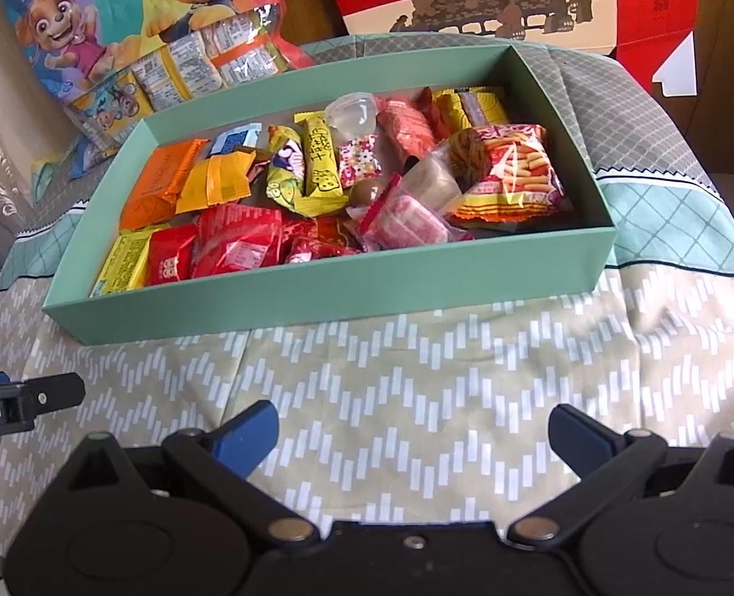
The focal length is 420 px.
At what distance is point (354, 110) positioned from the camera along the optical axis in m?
0.320

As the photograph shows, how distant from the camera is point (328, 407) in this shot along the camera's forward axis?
22.4 centimetres

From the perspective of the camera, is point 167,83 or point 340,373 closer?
point 340,373

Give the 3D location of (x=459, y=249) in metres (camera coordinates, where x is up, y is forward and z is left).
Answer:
(0.023, 0.194, -0.043)

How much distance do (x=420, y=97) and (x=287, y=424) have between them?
305 millimetres

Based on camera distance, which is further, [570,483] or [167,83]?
[167,83]

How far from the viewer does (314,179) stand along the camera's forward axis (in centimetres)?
28.4

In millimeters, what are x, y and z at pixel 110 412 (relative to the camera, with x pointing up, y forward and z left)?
(-78, 247, 182)

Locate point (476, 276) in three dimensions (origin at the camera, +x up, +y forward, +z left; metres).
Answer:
(0.011, 0.213, -0.056)

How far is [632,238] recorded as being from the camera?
23.7cm

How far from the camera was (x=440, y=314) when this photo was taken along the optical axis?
0.240m

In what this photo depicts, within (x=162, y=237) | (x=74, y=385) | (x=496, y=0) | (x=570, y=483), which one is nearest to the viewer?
(x=570, y=483)

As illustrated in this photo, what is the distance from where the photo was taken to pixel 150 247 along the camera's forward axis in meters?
0.288

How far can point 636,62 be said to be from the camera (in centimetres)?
44.2

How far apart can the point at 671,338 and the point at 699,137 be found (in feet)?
3.259

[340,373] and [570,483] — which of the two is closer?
[570,483]

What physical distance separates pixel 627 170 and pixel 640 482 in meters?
0.285

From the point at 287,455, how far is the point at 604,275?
21.4 centimetres

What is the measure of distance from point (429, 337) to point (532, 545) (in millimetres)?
186

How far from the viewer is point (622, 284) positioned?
8.77 inches

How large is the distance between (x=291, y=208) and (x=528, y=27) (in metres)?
0.396

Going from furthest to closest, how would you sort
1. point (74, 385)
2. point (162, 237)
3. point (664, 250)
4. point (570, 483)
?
point (162, 237)
point (664, 250)
point (74, 385)
point (570, 483)

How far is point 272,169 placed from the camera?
0.980ft
